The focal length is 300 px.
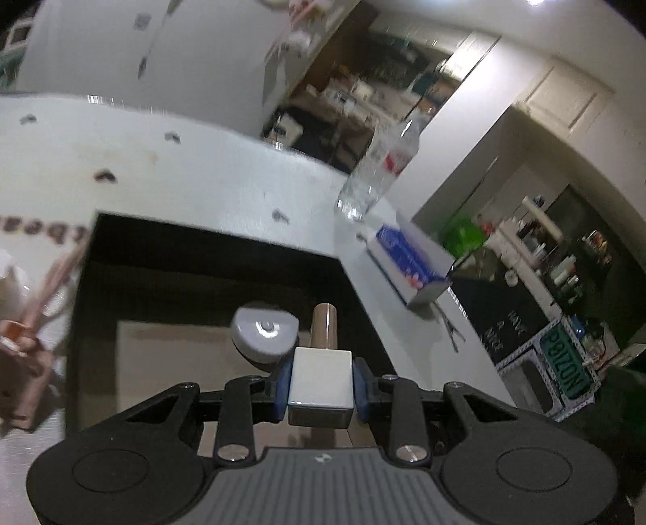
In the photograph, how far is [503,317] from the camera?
4.413 feet

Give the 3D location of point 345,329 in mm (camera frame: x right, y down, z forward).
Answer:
(19, 28, 243)

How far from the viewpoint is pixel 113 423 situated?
0.061 meters

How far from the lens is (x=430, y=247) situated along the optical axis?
0.402 meters

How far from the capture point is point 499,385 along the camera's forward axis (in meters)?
0.442

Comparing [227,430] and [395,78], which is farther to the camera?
[395,78]

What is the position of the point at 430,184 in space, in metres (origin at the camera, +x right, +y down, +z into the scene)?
(0.668, -0.678, 1.694)

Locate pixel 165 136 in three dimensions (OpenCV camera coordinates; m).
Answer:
(-0.240, -0.242, 0.371)

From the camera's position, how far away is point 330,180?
60.0 cm

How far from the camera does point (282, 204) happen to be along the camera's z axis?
0.421 m

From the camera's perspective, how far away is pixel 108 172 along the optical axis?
25.8cm

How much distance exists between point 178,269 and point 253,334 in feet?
0.244

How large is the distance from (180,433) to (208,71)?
3.948ft

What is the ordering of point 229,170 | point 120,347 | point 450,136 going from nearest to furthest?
1. point 120,347
2. point 229,170
3. point 450,136

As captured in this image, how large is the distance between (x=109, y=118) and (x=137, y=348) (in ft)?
1.311

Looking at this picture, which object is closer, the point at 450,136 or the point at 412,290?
the point at 412,290

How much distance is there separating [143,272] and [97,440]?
16.3 centimetres

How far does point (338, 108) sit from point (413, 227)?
925mm

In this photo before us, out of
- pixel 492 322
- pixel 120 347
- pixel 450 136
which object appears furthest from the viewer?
pixel 450 136

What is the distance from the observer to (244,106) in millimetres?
1000

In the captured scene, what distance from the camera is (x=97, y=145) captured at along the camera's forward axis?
0.272 meters

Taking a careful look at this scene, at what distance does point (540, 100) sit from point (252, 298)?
1.828 meters

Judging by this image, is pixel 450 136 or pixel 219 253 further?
pixel 450 136
